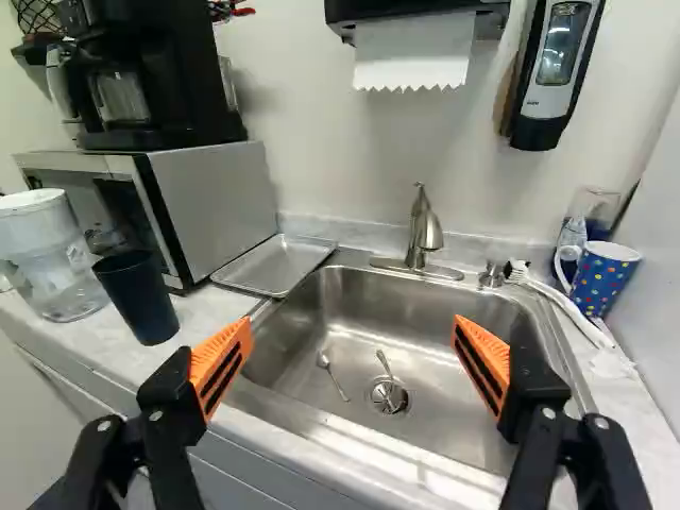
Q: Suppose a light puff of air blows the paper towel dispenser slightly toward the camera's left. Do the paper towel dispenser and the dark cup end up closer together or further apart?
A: closer together
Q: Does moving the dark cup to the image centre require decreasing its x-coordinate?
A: no
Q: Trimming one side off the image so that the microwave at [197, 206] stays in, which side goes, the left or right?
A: right
